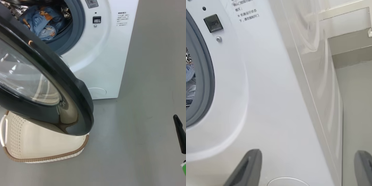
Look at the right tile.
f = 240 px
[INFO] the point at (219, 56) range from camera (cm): 37.2
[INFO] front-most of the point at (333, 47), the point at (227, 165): point at (227, 165)
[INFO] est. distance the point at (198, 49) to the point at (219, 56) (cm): 3.1
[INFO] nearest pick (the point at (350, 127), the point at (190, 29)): point at (190, 29)
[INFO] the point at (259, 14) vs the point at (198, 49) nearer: point at (259, 14)
